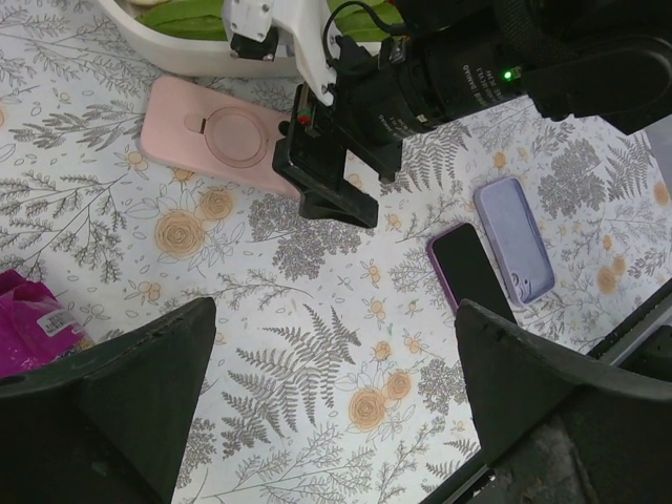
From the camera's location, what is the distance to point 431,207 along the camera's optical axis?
0.457m

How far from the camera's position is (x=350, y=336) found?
39.7cm

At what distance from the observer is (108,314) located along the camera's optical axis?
315 mm

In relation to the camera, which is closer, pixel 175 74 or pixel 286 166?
pixel 286 166

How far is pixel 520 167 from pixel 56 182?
1.651ft

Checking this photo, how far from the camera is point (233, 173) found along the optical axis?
1.175 ft

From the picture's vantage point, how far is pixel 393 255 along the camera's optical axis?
1.407 feet

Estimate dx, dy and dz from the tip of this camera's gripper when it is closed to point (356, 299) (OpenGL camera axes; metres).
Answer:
(0.021, -0.024, -0.256)

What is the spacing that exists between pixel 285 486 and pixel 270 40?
0.345 metres

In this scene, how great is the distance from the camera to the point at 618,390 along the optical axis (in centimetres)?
6.9

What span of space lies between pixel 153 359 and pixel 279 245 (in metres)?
0.282

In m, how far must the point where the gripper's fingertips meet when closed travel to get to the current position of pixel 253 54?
0.155

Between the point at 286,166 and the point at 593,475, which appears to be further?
the point at 286,166

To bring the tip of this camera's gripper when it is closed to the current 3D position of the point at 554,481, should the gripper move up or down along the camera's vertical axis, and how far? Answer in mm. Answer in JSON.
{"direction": "down", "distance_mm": 26}

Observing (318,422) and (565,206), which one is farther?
(565,206)

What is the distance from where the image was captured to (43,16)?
0.321m

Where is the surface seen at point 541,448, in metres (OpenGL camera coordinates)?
(0.043, -0.041, -0.086)

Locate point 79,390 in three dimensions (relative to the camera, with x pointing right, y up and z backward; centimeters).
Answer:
(-4.5, -2.4, -7.1)

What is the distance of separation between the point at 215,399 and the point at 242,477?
69 millimetres

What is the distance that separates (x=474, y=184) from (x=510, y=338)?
1.370ft

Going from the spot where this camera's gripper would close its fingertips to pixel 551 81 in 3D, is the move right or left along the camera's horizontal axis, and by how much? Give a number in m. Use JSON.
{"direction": "right", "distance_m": 0.099}

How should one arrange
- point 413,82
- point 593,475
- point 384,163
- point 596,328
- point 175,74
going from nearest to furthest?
1. point 593,475
2. point 413,82
3. point 384,163
4. point 175,74
5. point 596,328

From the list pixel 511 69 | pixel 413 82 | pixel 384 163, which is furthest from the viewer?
pixel 384 163

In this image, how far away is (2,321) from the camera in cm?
22.8

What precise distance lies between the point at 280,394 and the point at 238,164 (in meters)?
0.207

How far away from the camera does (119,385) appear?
8.4cm

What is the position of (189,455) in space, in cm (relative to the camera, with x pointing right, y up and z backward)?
(-11.9, -16.0, -32.6)
